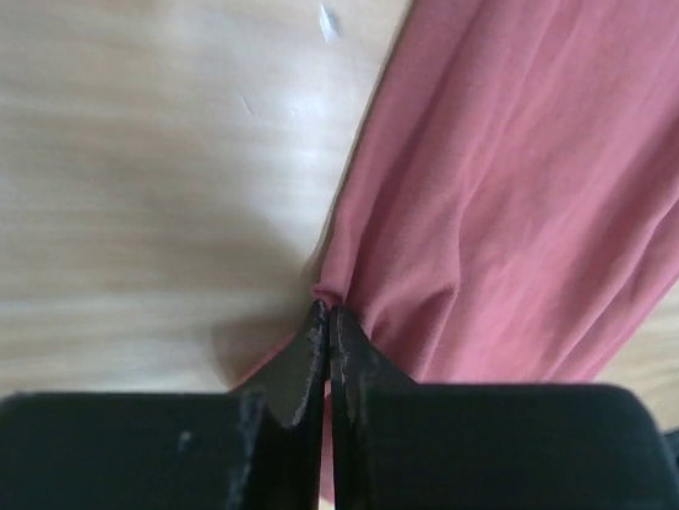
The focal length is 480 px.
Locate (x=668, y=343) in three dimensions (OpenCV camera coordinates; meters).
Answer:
(0.195, 0.053, 0.281)

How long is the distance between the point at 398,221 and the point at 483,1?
6.4 centimetres

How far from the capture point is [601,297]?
20.7cm

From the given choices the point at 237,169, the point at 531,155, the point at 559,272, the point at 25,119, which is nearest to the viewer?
the point at 25,119

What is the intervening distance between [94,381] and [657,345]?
29.0 cm

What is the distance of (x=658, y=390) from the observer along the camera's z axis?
309 mm

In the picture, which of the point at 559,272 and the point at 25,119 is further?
the point at 559,272

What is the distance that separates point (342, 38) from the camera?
11.8 cm

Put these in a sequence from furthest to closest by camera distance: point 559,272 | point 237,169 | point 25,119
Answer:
1. point 559,272
2. point 237,169
3. point 25,119

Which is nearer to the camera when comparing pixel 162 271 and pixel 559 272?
pixel 162 271

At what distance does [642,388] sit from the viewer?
296 millimetres

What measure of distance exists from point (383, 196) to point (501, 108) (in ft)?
0.146

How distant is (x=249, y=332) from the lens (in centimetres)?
14.7

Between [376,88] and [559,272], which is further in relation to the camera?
[559,272]

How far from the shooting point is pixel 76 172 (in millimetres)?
106

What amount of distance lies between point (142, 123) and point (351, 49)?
5.4 cm

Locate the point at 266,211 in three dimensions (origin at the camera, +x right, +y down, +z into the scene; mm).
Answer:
(-20, -12, 131)

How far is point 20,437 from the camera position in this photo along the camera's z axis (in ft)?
0.104

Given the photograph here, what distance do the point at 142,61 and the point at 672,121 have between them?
193 millimetres

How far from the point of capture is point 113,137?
106 mm

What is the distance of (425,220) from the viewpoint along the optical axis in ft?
0.476

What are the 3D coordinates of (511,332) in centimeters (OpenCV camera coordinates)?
(7.3, 3.3, 20.4)

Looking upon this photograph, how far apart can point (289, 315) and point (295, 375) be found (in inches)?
2.45
